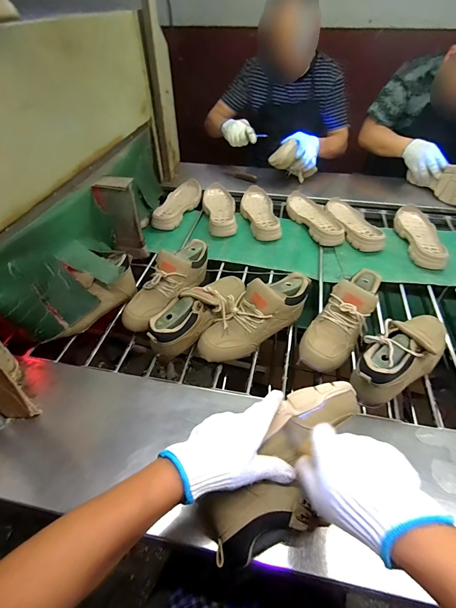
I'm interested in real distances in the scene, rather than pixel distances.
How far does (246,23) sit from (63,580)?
149.2cm

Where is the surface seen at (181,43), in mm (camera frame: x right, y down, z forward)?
(-157, -884, 1077)

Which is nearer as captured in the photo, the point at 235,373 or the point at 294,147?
the point at 235,373

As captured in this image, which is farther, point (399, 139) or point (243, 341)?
point (399, 139)

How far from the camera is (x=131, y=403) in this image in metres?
0.581

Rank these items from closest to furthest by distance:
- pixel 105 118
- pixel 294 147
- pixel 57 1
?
pixel 57 1 → pixel 105 118 → pixel 294 147

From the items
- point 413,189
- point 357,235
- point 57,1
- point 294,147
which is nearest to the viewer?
point 57,1

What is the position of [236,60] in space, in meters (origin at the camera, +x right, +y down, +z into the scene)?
(0.034, -0.938, 1.222)

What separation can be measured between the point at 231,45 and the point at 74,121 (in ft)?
2.599

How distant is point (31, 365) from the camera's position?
2.090ft

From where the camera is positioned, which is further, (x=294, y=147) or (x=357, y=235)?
(x=294, y=147)

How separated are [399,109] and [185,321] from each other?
1.255 meters

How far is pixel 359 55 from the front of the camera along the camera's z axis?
191.7cm

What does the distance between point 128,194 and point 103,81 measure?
0.963 ft

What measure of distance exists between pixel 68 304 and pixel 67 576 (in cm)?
51.6

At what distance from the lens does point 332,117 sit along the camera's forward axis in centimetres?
134.7

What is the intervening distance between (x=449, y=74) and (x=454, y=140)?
0.802ft

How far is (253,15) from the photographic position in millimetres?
1084

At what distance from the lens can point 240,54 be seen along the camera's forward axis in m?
1.210

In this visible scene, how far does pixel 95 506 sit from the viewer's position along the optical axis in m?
0.330

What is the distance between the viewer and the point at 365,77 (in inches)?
77.63

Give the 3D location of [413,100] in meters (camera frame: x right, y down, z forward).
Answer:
(0.710, -0.777, 1.209)

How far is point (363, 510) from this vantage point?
11.17 inches
